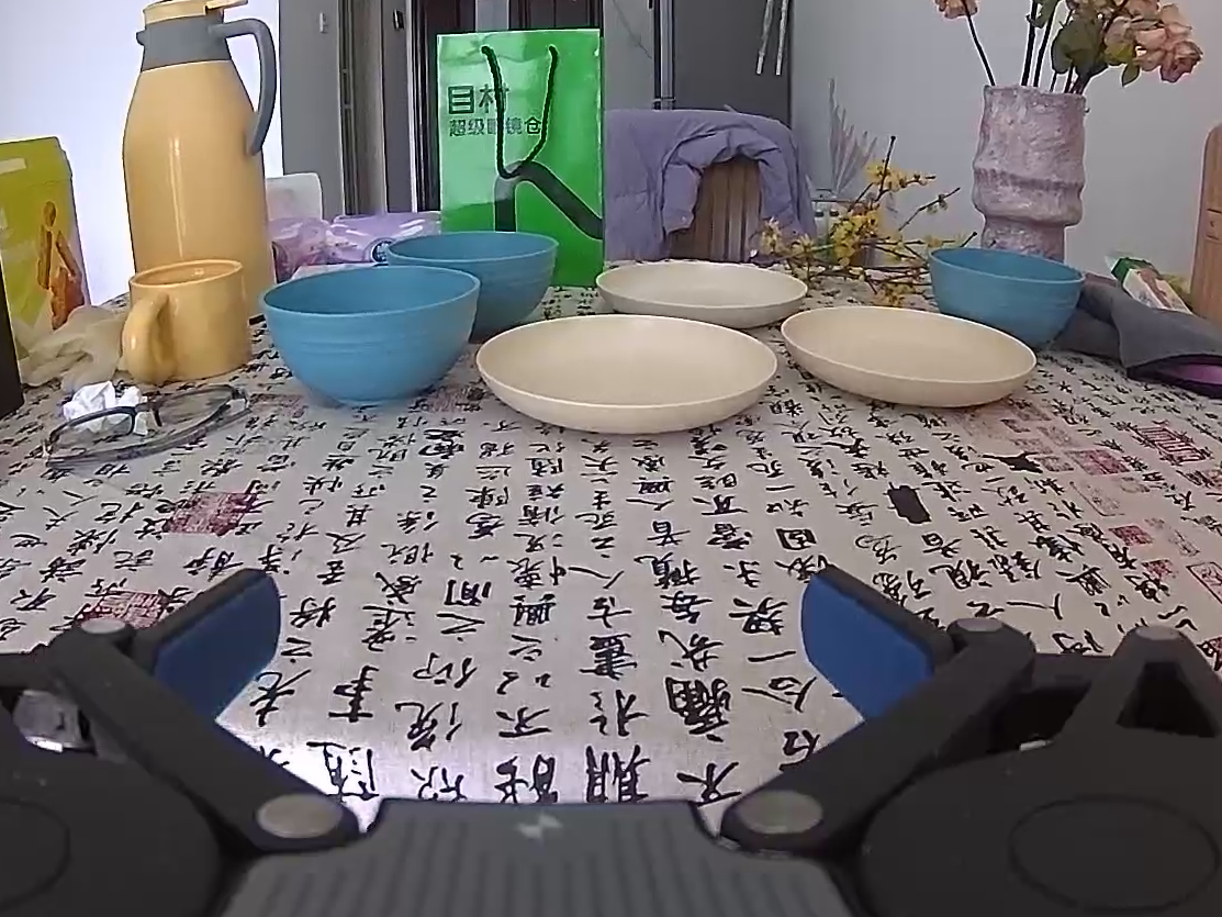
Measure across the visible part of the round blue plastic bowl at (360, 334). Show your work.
Actual span ≈ 12.8 cm
Edges: (272, 340), (470, 330)
Apparent span = √((470 - 272)² + (340 - 330)²) = 198 px
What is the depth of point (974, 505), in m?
0.383
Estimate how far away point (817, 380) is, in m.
0.571
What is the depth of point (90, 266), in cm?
304.1
